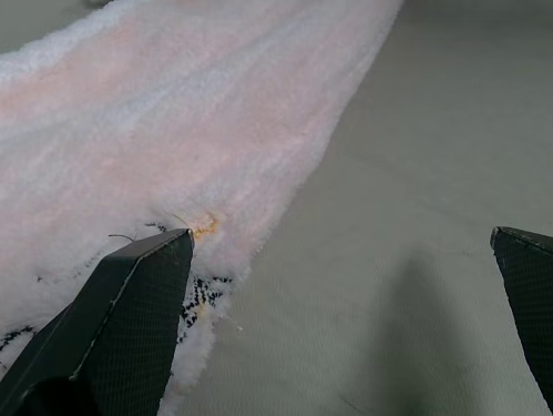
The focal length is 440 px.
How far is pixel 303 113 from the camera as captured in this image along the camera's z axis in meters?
0.154

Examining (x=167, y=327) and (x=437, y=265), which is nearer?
(x=167, y=327)

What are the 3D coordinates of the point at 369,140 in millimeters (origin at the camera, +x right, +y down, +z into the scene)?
(34, -25, 157)

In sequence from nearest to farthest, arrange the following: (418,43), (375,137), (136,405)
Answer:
(136,405)
(375,137)
(418,43)

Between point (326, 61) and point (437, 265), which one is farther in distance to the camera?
point (326, 61)

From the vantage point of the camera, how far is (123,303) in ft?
0.229

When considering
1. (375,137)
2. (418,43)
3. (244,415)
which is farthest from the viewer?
(418,43)

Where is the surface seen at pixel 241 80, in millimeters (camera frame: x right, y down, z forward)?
(-12, -43, 148)

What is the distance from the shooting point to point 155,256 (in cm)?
8.4

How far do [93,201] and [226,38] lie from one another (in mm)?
89

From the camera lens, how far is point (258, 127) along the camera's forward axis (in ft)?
0.472

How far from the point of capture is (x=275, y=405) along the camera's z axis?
0.101 metres

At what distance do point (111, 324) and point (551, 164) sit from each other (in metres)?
0.152

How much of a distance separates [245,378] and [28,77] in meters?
0.113

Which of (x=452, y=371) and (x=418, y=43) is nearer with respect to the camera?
(x=452, y=371)

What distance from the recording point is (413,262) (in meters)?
0.125

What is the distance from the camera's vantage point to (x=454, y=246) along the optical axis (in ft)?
0.422

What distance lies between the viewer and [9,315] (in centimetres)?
9.8

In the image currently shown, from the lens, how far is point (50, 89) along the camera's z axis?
0.465ft

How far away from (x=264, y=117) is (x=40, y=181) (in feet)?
0.225

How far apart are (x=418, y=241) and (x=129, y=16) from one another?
13.3 cm

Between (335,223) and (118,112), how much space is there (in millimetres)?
72

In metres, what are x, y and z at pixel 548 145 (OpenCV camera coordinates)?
(0.101, -0.023, 0.156)
